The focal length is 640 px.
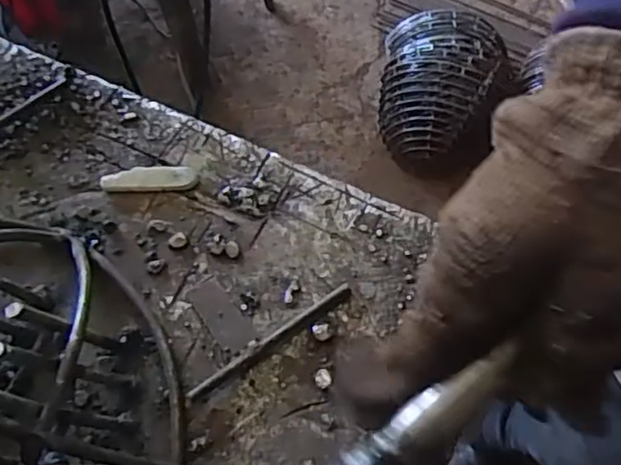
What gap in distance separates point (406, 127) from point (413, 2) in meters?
0.42

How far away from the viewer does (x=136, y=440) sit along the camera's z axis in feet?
0.95

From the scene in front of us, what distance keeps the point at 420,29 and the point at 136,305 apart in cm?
122.0

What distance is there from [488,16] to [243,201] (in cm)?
136.6

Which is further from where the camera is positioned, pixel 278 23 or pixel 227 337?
pixel 278 23

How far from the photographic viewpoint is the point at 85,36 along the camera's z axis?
1.63 metres

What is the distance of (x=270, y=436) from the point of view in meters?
0.28

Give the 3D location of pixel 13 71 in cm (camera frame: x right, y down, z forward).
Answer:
(-16.9, -9.2, 38.2)

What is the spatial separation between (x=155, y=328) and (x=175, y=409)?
40mm

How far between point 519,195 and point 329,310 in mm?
124

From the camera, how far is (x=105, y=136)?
0.36 m

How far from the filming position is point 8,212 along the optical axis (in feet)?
1.15

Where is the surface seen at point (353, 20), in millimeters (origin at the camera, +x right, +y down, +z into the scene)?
(105, -513, 1548)

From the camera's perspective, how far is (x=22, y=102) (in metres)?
0.37

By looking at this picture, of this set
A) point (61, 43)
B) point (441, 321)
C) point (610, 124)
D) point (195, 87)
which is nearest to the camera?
point (610, 124)

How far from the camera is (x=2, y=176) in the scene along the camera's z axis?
0.36 meters

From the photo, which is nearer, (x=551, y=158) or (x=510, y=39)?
(x=551, y=158)

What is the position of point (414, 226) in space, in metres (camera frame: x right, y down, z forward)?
(0.052, -0.003, 0.316)

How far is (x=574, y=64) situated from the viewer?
214 millimetres

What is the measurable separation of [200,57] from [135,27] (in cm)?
25.3

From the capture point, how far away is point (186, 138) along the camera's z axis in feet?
1.15

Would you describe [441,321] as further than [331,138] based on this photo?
No

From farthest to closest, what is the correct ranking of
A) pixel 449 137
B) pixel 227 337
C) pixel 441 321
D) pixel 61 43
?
pixel 61 43 > pixel 449 137 > pixel 227 337 > pixel 441 321
